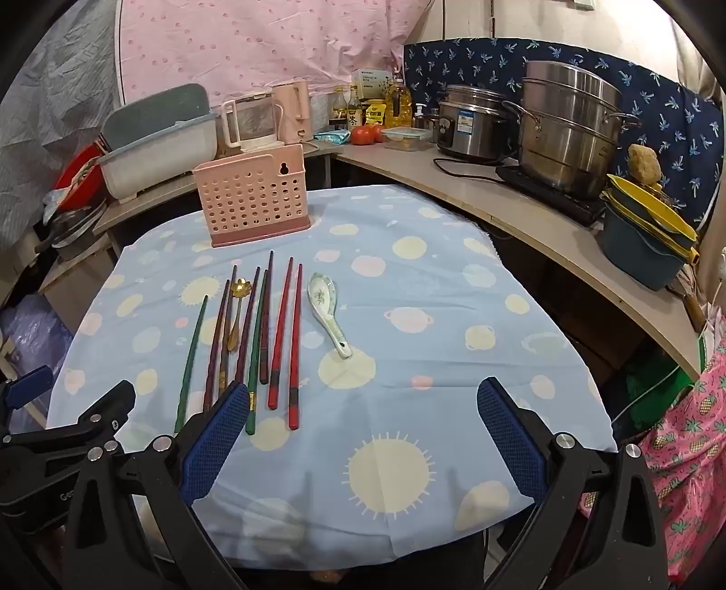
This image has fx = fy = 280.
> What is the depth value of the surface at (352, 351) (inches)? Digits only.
10.7
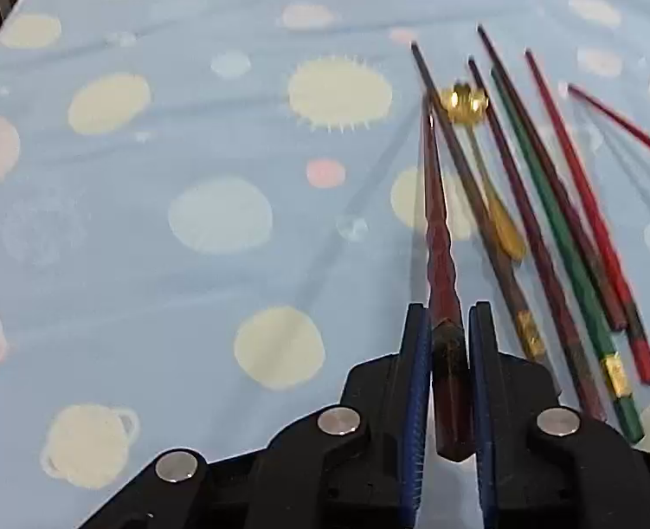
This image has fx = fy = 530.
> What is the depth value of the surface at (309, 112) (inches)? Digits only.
11.2
